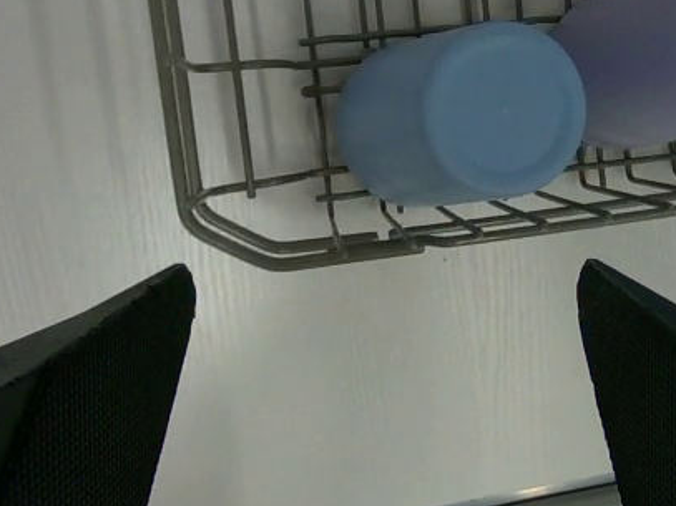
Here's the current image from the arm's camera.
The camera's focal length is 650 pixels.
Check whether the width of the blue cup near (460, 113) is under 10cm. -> Yes
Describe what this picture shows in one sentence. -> A light blue cup and a purple one lie in a metal wire rack on a pale wood-grain surface, with two dark gripper fingers at the lower edges of the view.
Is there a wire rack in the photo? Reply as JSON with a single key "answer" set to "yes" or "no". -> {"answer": "yes"}
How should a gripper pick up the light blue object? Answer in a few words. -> Grip gently around its sides
